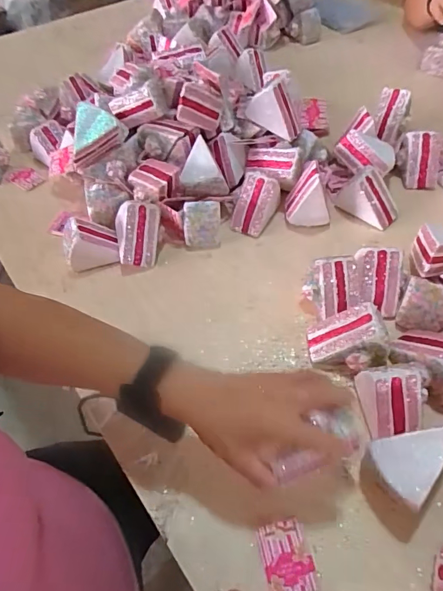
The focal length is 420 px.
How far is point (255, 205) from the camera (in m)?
0.63
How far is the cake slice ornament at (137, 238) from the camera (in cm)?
62.5
